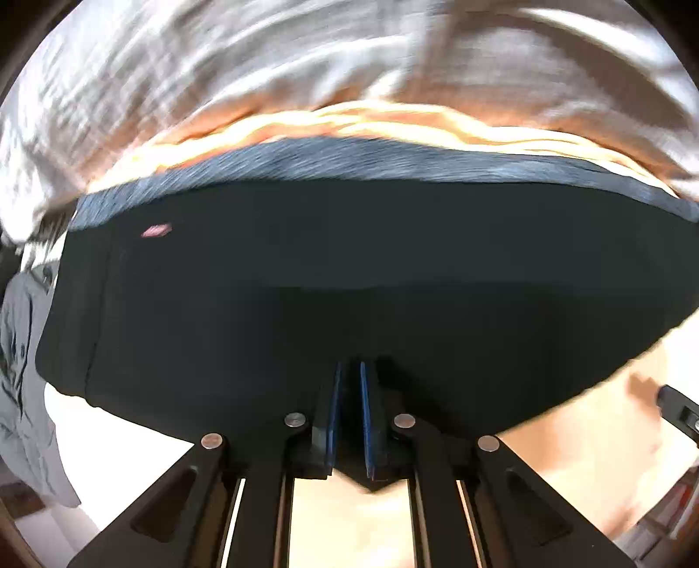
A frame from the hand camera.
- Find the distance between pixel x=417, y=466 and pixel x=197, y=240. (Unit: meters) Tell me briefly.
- Pixel x=417, y=466 and pixel x=197, y=240 are 0.175 m apart.
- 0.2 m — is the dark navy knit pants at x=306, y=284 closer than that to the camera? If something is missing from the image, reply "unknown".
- yes
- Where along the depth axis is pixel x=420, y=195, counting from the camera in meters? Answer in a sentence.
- Relative to the camera, pixel x=420, y=195 sits at a depth of 0.150 m.
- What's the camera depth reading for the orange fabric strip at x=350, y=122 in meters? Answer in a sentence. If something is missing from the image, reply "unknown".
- Seen from the camera, the orange fabric strip at x=350, y=122 lies at a depth of 0.161 m.
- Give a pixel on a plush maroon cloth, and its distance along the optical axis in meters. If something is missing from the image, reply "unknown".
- unknown
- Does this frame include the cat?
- no
